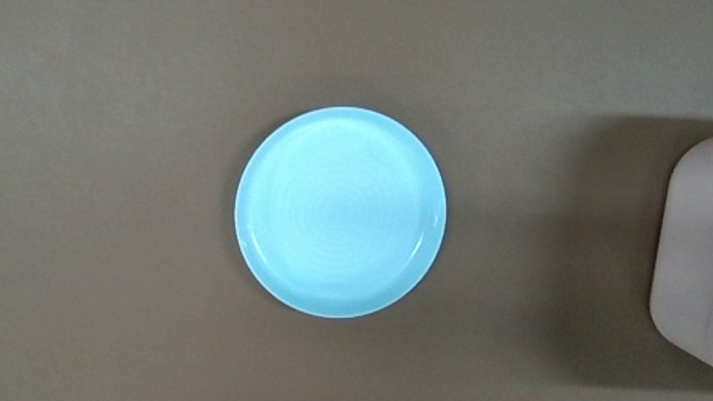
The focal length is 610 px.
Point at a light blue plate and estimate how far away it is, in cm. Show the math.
Position in the image: (340, 208)
Edges: (236, 212), (445, 212)
Size in pixels = 445 - 236 = 209 px
Actual size ~ 18.4 cm
Distance from the camera = focal length * actual size / size in pixels = 610 * 18.4 / 209 = 53.7 cm
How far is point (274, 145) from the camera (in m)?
0.528
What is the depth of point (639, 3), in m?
0.531
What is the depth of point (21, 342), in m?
0.561
